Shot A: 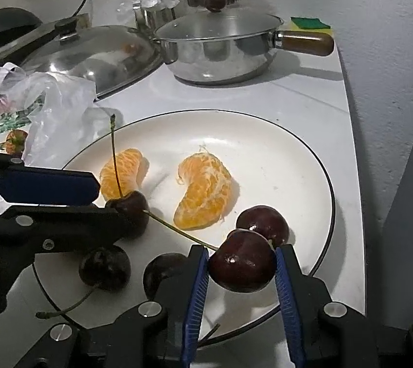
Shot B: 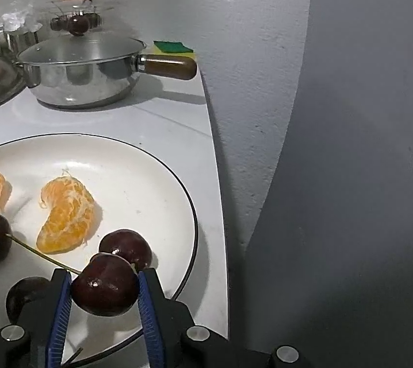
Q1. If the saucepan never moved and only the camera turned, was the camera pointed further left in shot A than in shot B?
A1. Yes.

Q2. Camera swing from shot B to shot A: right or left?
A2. Left.

